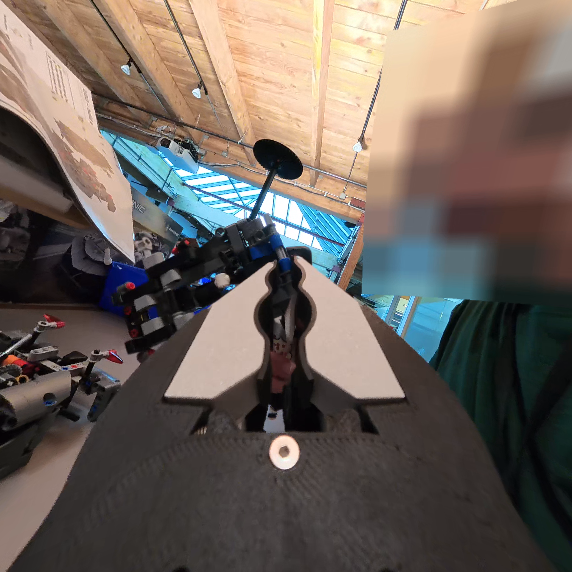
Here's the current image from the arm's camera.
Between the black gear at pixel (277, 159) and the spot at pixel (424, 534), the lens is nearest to the spot at pixel (424, 534).
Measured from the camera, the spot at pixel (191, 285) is 6.7 inches away.
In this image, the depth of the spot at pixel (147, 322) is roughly 6.1 inches.
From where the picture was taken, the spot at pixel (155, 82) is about 139.2 inches away.
